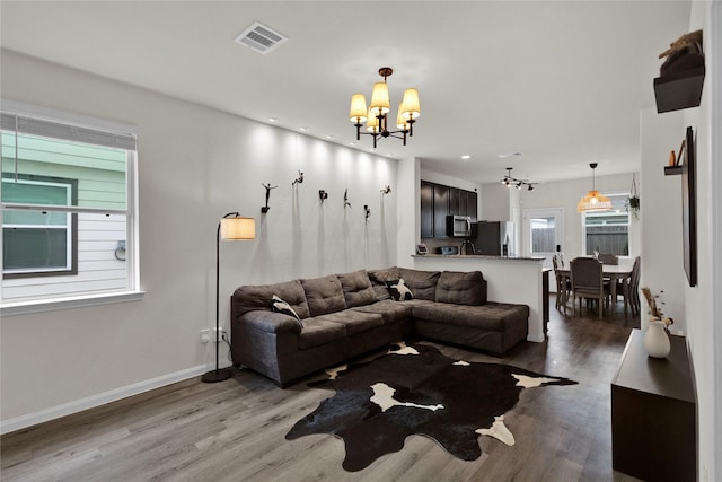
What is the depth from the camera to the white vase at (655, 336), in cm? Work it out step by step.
Edges: (655, 318), (655, 358)
Physical size across the view ≈ 27.5 cm
Size in the image = 358 - 318 = 40 px
Focal length ≈ 350 px
Depth = focal length · physical size / size in the image = 350 · 27.5 / 40 = 240.6 cm
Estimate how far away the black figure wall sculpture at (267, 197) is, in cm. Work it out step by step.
Edges: (268, 183), (266, 214)
Physical size across the view ≈ 37.0 cm
Size in the image = √((268 - 266)² + (214 - 183)²) = 31 px
Depth = focal length · physical size / size in the image = 350 · 37.0 / 31 = 417.7 cm
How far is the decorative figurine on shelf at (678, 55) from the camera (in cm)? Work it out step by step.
Edges: (702, 30), (661, 76)
Physical size across the view ≈ 24.8 cm
Size in the image = √((702 - 661)² + (76 - 30)²) = 62 px
Depth = focal length · physical size / size in the image = 350 · 24.8 / 62 = 140.0 cm
